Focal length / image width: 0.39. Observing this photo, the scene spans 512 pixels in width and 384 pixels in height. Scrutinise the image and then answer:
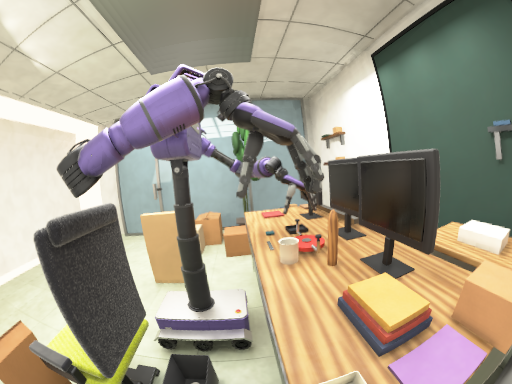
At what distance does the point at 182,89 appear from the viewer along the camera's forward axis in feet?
1.31

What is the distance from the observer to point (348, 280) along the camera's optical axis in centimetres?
68.5

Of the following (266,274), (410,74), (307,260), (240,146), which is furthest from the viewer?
(240,146)

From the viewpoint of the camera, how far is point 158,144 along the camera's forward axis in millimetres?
907

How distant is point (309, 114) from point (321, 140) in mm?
844

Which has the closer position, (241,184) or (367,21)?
(241,184)

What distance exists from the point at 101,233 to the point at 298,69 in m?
3.33

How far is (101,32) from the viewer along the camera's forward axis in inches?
43.02

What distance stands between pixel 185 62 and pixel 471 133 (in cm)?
331.2

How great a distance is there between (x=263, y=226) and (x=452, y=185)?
5.904 feet

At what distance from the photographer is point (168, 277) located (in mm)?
2018

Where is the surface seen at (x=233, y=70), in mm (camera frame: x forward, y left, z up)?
(2691, 353, 1907)

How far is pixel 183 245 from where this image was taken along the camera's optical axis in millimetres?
1146

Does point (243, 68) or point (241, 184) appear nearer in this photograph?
point (241, 184)

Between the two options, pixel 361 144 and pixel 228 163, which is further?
pixel 361 144

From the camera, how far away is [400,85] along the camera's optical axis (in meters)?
1.57

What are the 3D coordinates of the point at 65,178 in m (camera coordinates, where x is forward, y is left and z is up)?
(0.345, 0.496, 0.035)

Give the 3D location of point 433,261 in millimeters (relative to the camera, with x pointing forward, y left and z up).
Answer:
(620, -830, -325)

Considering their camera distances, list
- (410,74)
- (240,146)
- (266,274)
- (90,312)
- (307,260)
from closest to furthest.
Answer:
1. (90,312)
2. (266,274)
3. (307,260)
4. (410,74)
5. (240,146)

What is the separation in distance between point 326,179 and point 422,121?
8.669 ft

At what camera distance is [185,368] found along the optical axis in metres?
0.77

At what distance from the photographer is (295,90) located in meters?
3.69

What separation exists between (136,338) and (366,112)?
328.0cm
